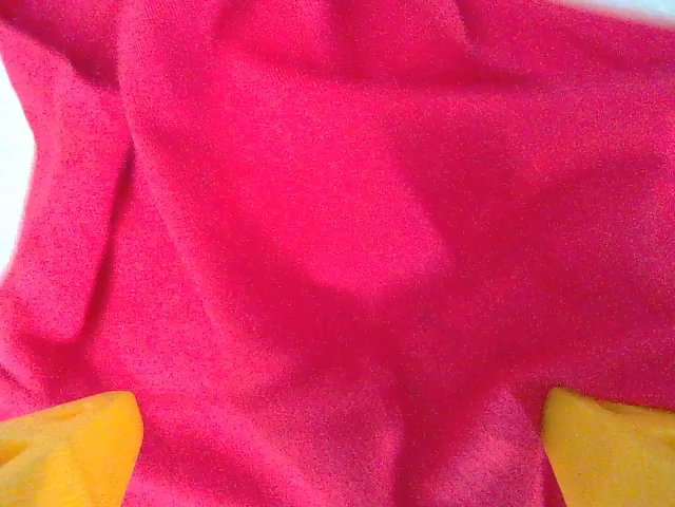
Operator: The red t-shirt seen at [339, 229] — depth?
a. 11.6 centimetres
b. 18.3 centimetres
Robot: a
Operator: I'd like to know the vertical offset, gripper frame, from my fingers' line to the red t-shirt.
a. 2.8 centimetres up
b. 2.8 centimetres down
Robot: a
